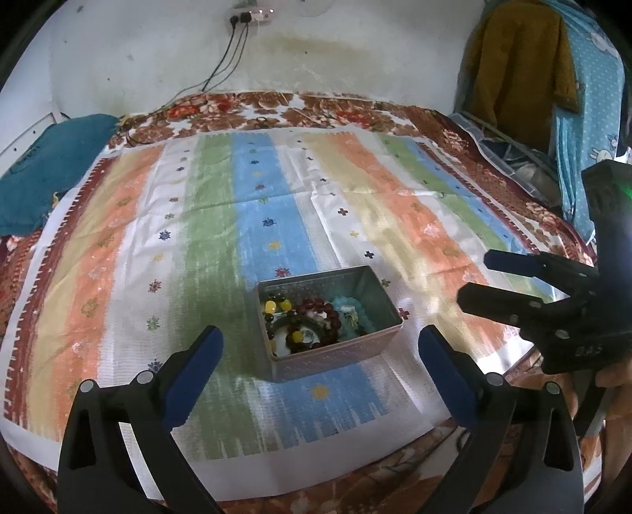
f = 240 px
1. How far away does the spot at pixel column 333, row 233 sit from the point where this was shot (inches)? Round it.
17 in
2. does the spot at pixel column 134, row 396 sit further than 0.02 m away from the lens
yes
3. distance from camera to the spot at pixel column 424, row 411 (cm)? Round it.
22 cm
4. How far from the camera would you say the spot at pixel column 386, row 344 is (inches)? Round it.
10 in
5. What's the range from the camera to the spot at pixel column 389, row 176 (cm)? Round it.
62 cm
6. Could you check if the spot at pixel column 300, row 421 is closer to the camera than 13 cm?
no
